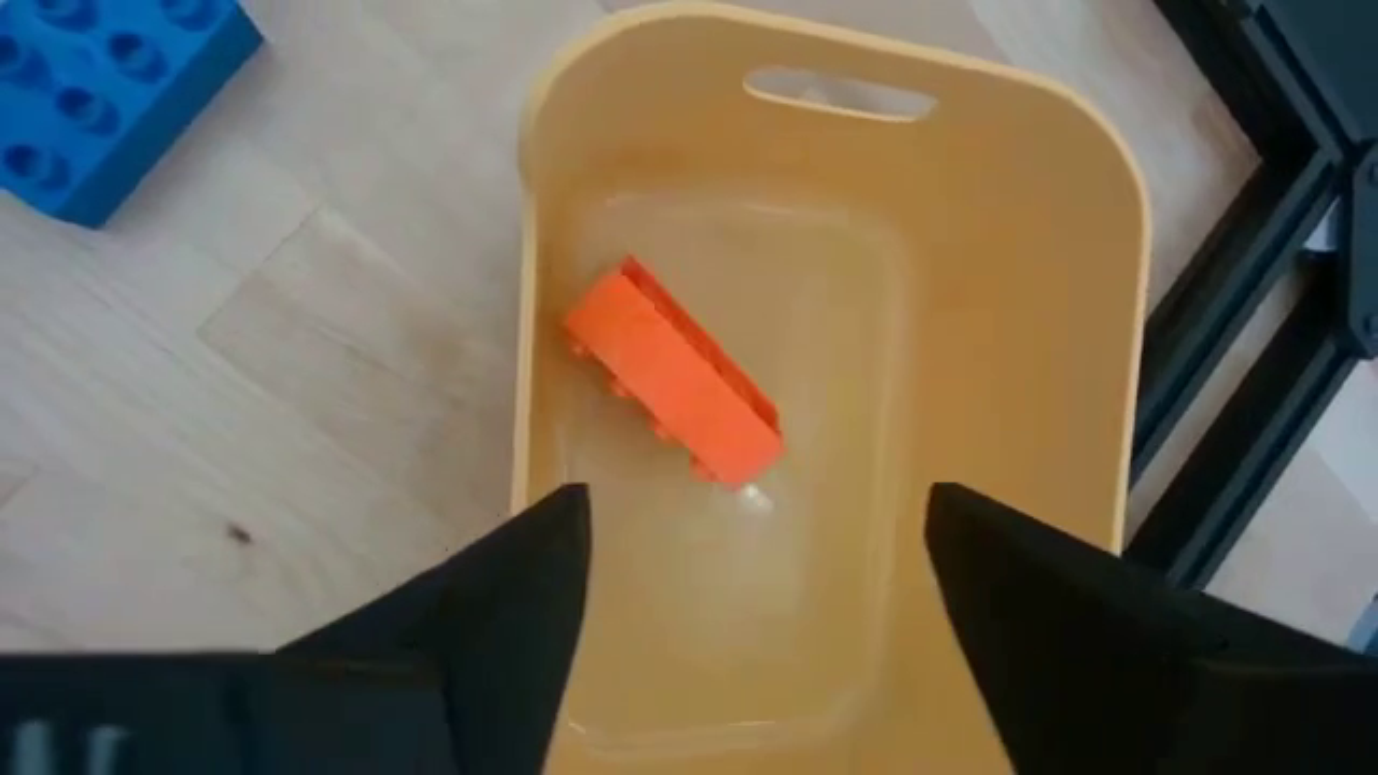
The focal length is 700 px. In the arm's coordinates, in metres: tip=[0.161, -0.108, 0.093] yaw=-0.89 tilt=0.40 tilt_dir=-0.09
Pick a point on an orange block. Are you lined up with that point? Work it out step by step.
Orange block: at (672, 403)
Where the gripper would land: (633, 427)
Gap right in the picture ~ 0.002 m
Gap up in the picture ~ 0.011 m
Picture right, in the arm's axes = (cos(yaw), sin(yaw)) = (cos(-0.89), sin(-0.89)) = (0.629, -0.777)
Picture up, in the arm's axes = (-sin(yaw), cos(yaw)) = (0.777, 0.629)
Move = gap right * picture right + gap up * picture up = 0.002 * (0.629, -0.777) + 0.011 * (0.777, 0.629) = (0.010, 0.005) m
New position = tip + move = (0.161, -0.108) + (0.010, 0.005) = (0.171, -0.103) m
Length of the move = sqrt(0.010**2 + 0.005**2) = 0.011 m
Lined up (within 0.02 m)? 0.011 < 0.02, so yes
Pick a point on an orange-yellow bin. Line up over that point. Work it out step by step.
Orange-yellow bin: at (1013, 280)
Where the gripper would land: (633, 427)
Gap right in the picture ~ 0.094 m
Gap up in the picture ~ 0.043 m
Picture right, in the arm's axes = (cos(yaw), sin(yaw)) = (cos(-0.89), sin(-0.89)) = (0.629, -0.777)
Picture up, in the arm's axes = (-sin(yaw), cos(yaw)) = (0.777, 0.629)
Move = gap right * picture right + gap up * picture up = 0.094 * (0.629, -0.777) + 0.043 * (0.777, 0.629) = (0.093, -0.046) m
New position = tip + move = (0.161, -0.108) + (0.093, -0.046) = (0.254, -0.154) m
Length of the move = sqrt(0.093**2 + (-0.046)**2) = 0.104 m
Already lined up (within 0.02 m)? 0.104 >= 0.02, so no
